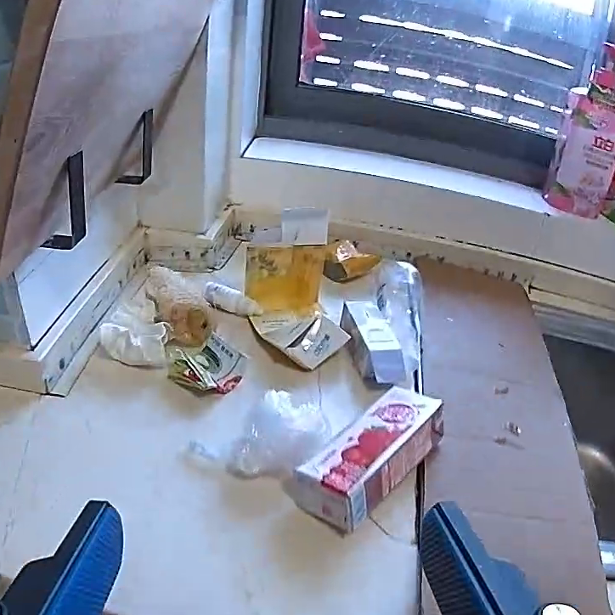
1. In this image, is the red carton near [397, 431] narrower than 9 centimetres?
Yes.
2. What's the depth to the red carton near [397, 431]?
39.3 centimetres.
